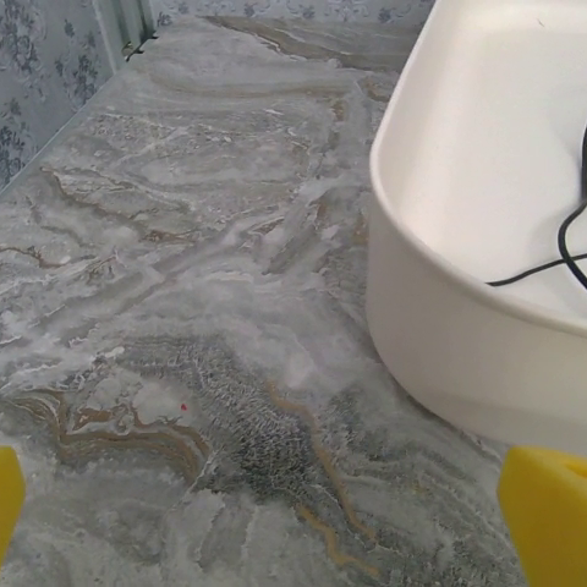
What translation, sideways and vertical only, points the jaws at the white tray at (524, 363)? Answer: Move 60 millimetres right and 11 millimetres up.
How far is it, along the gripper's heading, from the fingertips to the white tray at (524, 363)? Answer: 23 millimetres ahead.
